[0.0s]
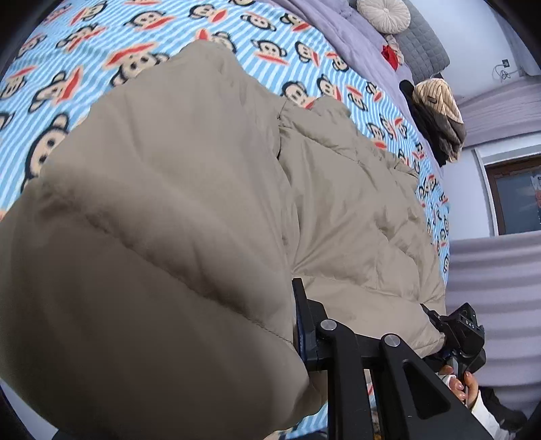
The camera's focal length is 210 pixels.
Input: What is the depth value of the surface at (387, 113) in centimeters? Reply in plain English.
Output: Looks like 46.9 centimeters.
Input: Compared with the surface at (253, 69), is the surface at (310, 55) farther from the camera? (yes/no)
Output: yes
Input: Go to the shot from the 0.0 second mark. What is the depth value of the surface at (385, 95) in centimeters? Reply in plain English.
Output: Maybe 46.1 centimeters.
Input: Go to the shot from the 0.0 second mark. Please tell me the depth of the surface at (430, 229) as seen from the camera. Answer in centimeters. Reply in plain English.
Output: I'd say 53.7 centimeters.
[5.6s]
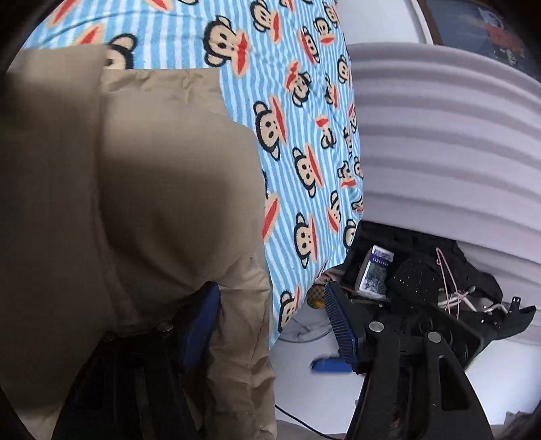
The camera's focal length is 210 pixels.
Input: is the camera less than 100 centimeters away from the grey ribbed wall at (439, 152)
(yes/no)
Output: yes
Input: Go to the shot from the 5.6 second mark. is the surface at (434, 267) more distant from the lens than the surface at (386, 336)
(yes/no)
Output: yes
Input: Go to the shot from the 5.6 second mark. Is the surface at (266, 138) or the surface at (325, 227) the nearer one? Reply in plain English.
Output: Closer: the surface at (266, 138)
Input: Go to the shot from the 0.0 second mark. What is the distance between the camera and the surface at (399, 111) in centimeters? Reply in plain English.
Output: Somewhere near 49.1 centimeters.
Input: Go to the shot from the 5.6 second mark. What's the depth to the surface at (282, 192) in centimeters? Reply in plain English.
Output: 29.7 centimeters from the camera.
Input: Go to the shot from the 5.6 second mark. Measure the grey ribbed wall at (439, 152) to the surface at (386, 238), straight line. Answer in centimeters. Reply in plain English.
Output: Around 44.3 centimeters, point to point.
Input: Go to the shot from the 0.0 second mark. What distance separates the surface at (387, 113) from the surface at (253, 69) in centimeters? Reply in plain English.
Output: They're about 44.4 centimeters apart.
